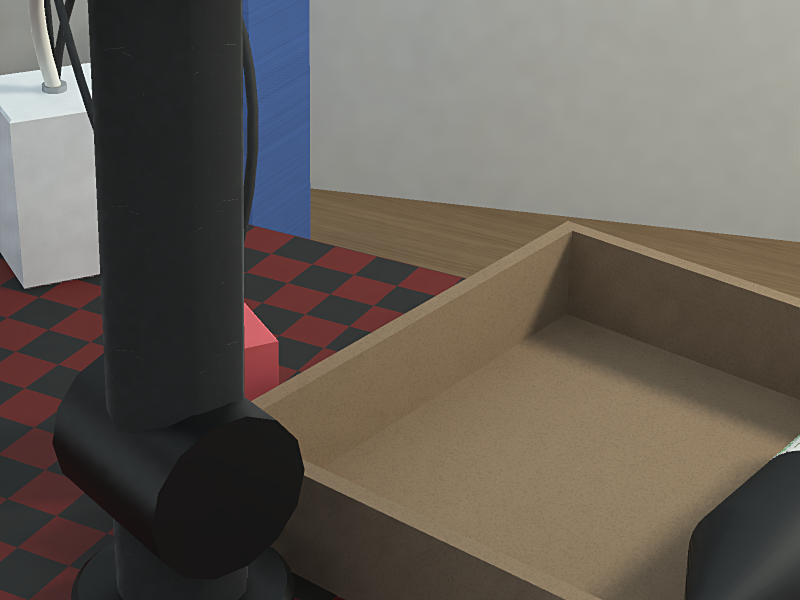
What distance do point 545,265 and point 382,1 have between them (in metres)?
2.238

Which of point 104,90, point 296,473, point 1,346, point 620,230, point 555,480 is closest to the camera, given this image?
point 104,90

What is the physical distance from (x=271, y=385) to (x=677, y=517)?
0.905 ft

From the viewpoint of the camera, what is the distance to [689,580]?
3.249ft

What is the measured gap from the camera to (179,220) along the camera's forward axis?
878 millimetres

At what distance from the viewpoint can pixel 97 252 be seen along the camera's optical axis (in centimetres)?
142.9

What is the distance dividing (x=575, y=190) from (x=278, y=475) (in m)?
2.684

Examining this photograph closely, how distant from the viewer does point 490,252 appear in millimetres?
3468

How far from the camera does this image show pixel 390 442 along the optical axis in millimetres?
1218

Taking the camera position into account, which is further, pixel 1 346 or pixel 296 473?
pixel 1 346

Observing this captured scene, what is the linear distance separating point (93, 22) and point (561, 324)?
0.608 m

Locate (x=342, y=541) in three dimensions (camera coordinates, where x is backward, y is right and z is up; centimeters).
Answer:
(-104.8, -3.4, -14.3)

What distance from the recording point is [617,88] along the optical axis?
347.6 cm

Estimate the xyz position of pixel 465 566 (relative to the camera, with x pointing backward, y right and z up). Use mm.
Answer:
(-988, 36, -148)

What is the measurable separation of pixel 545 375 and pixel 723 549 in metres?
0.339

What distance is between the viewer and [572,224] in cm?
136.7

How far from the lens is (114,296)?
908 millimetres

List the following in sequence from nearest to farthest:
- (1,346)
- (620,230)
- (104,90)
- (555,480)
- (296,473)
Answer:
(104,90)
(296,473)
(555,480)
(1,346)
(620,230)

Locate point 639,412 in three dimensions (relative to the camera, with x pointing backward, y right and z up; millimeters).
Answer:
(-1260, 170, -80)

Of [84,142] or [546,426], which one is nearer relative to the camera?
[546,426]

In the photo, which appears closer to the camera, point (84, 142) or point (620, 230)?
point (84, 142)

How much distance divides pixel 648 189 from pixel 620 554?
2506 mm

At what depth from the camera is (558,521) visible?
1138mm
